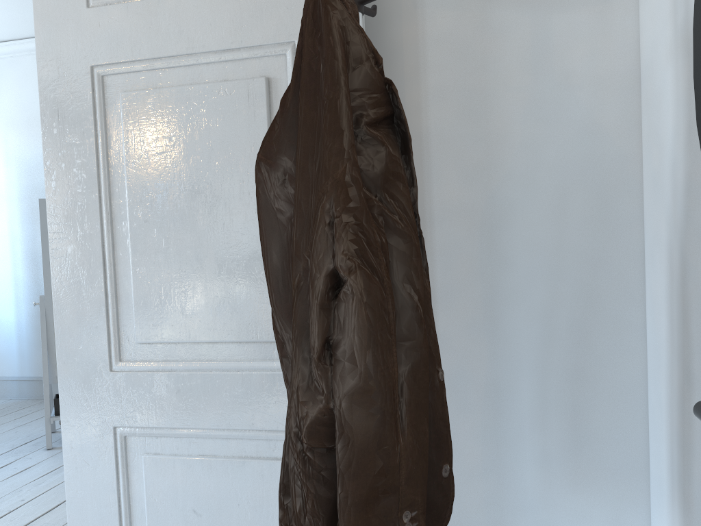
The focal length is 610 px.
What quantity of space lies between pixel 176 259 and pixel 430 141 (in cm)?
54

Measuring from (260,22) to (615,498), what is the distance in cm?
109

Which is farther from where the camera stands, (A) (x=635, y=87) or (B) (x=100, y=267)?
(B) (x=100, y=267)

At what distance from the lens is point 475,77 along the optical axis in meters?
1.12

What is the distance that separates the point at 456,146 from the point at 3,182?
15.8 feet

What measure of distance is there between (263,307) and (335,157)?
0.52 m

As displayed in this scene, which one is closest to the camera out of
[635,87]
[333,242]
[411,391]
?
[333,242]

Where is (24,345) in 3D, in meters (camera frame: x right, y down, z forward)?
(-2.64, 0.58, 4.91)

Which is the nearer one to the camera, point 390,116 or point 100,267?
point 390,116

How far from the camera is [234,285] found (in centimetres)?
115

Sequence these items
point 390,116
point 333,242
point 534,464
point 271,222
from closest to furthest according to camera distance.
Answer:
point 333,242 < point 390,116 < point 271,222 < point 534,464

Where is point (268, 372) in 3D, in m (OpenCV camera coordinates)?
(-0.16, 0.19, 1.15)

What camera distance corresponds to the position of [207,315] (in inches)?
45.9

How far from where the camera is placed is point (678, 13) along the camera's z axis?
0.85 meters

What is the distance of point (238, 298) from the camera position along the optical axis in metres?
1.15

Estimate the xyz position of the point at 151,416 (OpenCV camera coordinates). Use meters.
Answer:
(-0.39, 0.28, 1.20)

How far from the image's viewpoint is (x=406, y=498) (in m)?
0.70

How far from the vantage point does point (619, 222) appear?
42.5 inches

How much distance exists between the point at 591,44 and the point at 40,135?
4736 millimetres

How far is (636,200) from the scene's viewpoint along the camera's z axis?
1.07 m

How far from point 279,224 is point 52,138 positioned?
67 centimetres

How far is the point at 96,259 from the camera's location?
121cm
